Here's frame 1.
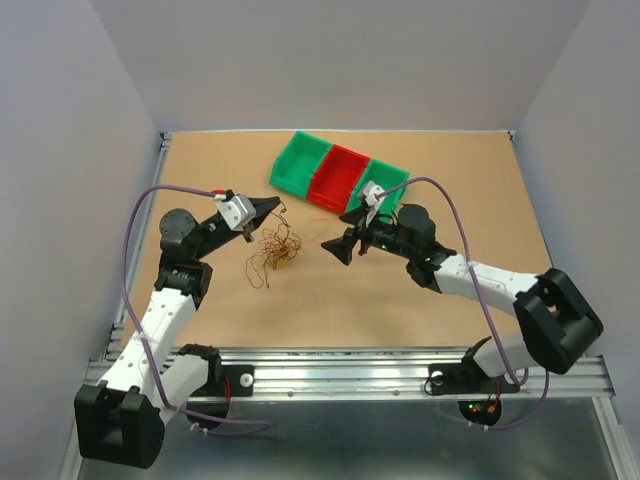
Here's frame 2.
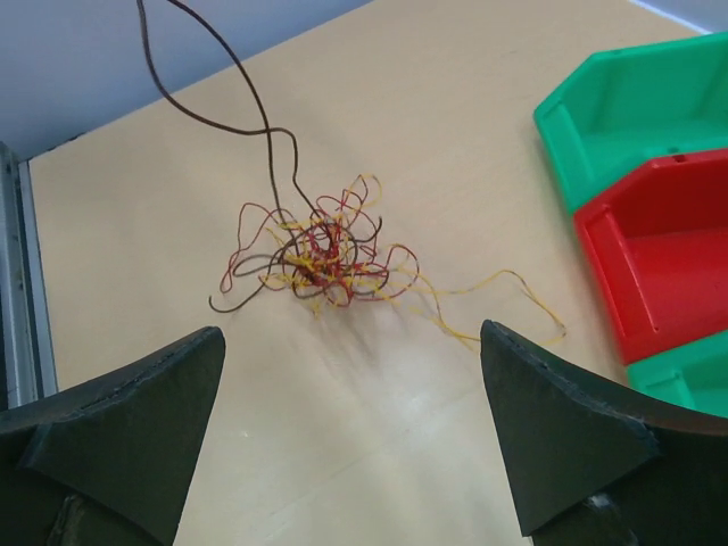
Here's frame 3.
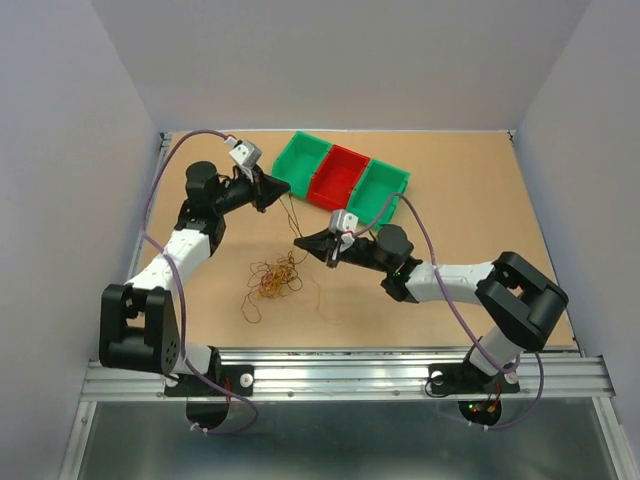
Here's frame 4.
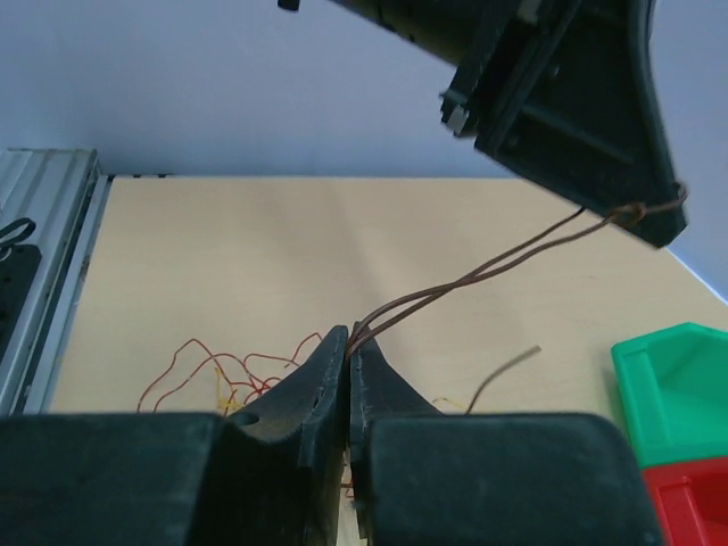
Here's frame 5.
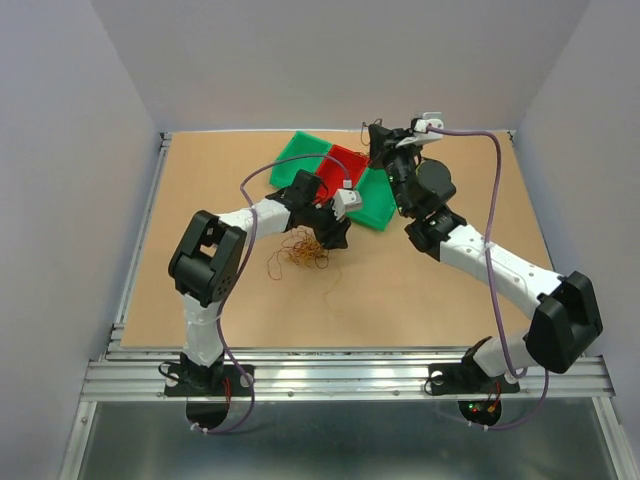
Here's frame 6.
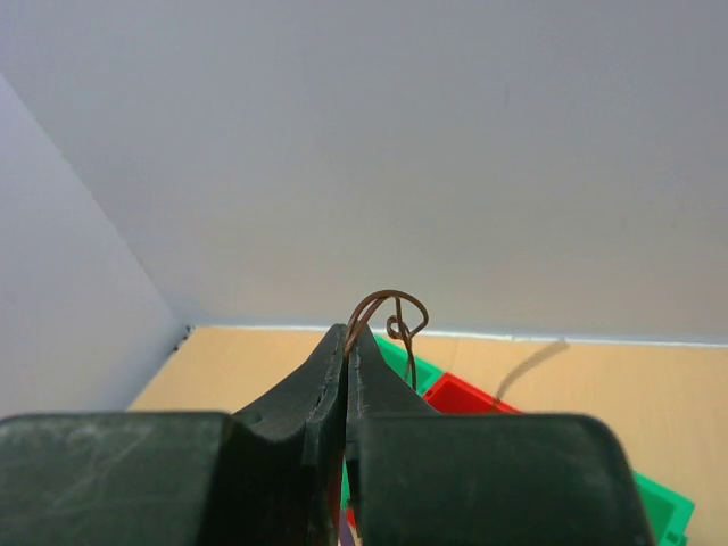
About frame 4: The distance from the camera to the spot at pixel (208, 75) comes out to 0.528 m.
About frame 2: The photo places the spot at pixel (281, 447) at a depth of 0.309 m.
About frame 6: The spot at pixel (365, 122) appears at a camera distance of 0.493 m.
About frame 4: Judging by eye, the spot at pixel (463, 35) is 0.183 m from the camera.
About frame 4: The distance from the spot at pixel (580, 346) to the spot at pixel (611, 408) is 0.070 m.
